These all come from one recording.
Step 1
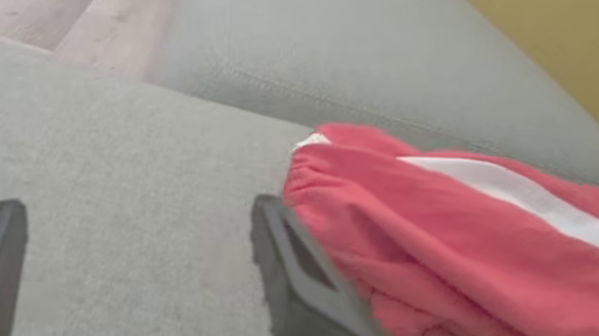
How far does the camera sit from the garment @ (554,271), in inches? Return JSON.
{"result_in": 11.1}

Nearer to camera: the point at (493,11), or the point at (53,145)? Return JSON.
{"result": "point at (53,145)"}

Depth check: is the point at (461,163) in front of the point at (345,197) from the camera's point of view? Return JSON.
{"result": false}

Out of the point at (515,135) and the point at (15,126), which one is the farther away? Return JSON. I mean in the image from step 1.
{"result": "point at (515,135)"}

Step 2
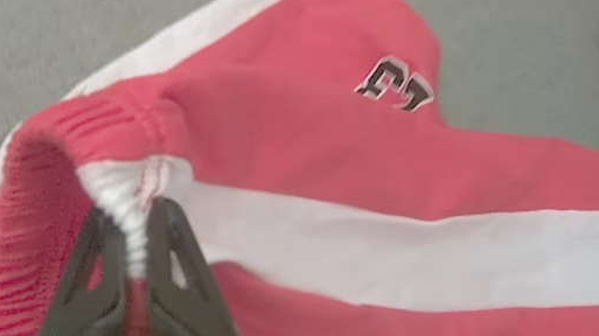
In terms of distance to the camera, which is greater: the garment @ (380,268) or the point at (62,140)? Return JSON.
{"result": "garment @ (380,268)"}

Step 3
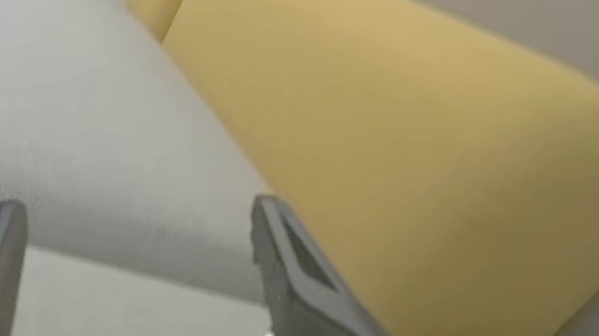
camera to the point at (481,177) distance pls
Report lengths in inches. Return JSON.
{"result_in": 28.1}

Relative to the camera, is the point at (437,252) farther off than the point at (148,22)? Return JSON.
{"result": false}

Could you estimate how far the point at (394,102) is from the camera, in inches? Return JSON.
{"result_in": 32.8}

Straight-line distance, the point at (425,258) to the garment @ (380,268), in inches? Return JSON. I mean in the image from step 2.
{"result_in": 0.8}

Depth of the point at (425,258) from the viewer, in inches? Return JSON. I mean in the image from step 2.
{"result_in": 7.8}

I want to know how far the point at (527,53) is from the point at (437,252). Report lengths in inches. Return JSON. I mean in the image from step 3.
{"result_in": 11.4}

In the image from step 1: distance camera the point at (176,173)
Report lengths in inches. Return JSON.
{"result_in": 13.0}

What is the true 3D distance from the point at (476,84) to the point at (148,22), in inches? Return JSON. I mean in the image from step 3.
{"result_in": 45.5}

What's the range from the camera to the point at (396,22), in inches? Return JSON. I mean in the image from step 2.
{"result_in": 11.8}

